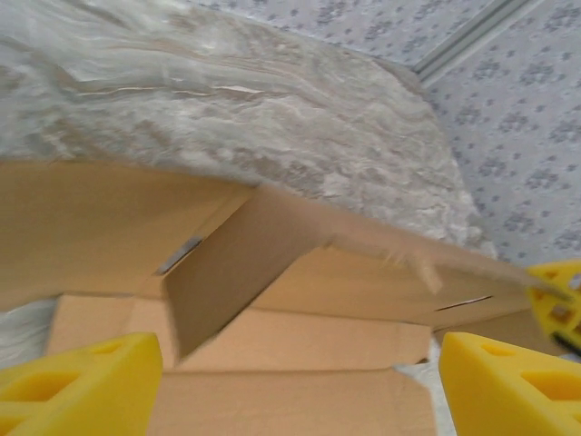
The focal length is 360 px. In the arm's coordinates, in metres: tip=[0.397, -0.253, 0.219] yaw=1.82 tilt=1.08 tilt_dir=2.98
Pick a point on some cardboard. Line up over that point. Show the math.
Cardboard: pixel (283, 318)
Where the gripper would land: (121, 386)
Error right in the image ≈ 0.118 m
Error up in the image ≈ 0.059 m
Image right, in the arm's axes = (cos(yaw), sin(yaw)) = (cos(1.82), sin(1.82)) = (-0.247, 0.969)
Image up, in the arm's axes = (-sin(yaw), cos(yaw)) = (-0.969, -0.247)
Move = error right * image right + error up * image up = 0.118 * (-0.247, 0.969) + 0.059 * (-0.969, -0.247) = (-0.086, 0.100) m
Target = tip + move = (0.397, -0.253) + (-0.086, 0.100) = (0.311, -0.153) m
Distance to move = sqrt((-0.086)^2 + 0.100^2) = 0.132 m
Lined up to begin with (within 0.02 m)? 0.132 >= 0.02, so no
